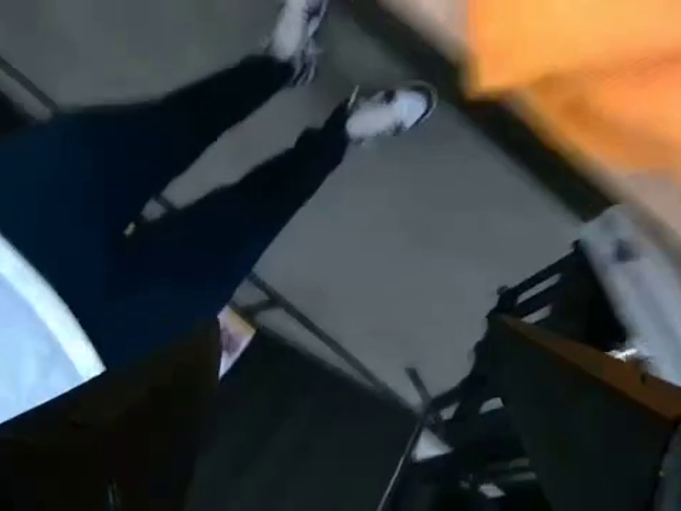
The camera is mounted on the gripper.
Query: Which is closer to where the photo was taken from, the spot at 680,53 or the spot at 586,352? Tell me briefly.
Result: Looks like the spot at 586,352.
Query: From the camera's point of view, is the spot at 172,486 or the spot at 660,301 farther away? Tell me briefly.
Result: It's the spot at 660,301.
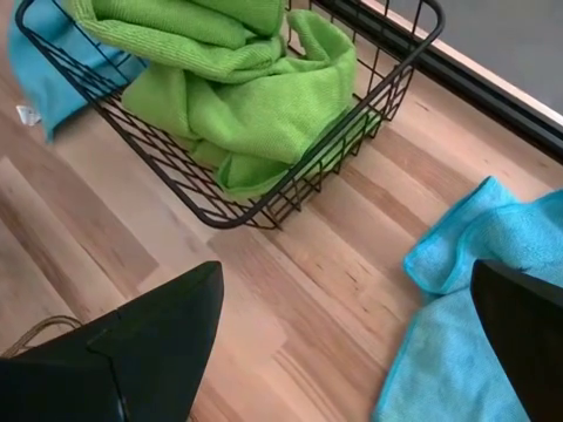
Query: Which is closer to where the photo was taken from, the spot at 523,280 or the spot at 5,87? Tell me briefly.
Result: Looks like the spot at 523,280.
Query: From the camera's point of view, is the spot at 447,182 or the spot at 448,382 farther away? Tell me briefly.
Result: It's the spot at 447,182.
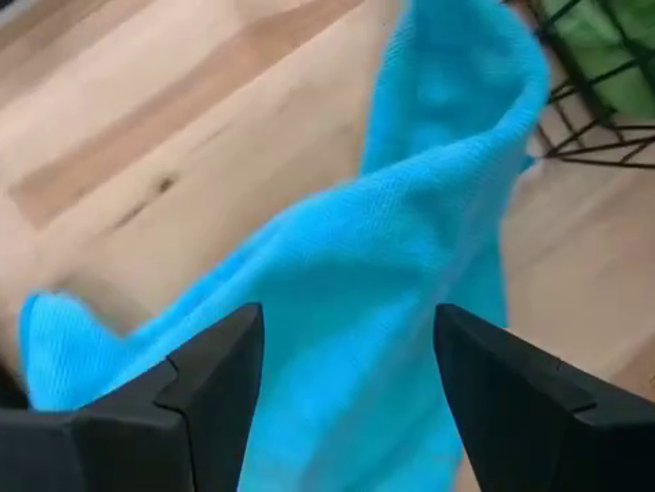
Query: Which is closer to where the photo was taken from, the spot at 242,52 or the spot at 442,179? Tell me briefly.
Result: Looks like the spot at 442,179.
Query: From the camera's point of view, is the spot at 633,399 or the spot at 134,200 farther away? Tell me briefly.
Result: It's the spot at 134,200.
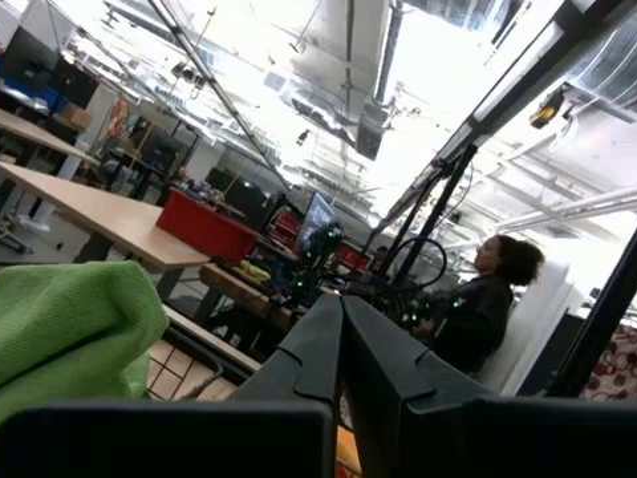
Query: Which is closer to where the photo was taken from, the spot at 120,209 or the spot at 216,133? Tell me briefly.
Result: Looks like the spot at 120,209.
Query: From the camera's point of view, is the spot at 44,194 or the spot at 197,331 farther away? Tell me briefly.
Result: It's the spot at 44,194.
